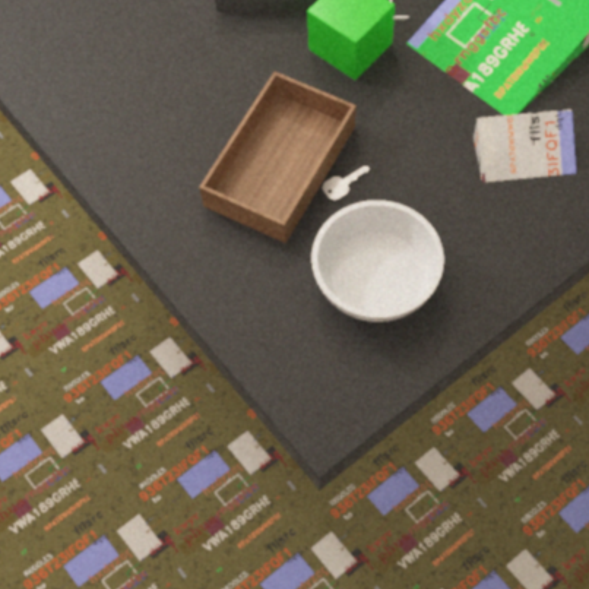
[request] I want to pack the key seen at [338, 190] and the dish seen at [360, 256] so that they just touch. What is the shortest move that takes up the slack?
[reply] 35 millimetres
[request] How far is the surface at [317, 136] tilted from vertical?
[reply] 90 deg
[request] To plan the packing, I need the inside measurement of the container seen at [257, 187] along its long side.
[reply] 124 millimetres
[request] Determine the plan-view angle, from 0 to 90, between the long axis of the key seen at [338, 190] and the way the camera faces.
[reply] 59 deg
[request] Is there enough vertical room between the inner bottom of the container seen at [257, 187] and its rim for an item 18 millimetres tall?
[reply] Yes
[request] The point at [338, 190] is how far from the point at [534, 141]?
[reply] 173 millimetres
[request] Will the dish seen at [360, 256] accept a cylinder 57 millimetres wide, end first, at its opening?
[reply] Yes
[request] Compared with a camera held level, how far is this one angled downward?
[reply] 64 deg
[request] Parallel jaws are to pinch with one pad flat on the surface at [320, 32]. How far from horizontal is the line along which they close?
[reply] 0 deg
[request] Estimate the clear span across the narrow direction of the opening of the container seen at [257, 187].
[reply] 73 millimetres
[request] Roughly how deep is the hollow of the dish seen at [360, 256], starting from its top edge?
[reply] 27 millimetres
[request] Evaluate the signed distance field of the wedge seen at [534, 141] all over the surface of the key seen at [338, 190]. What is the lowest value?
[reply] 95 millimetres
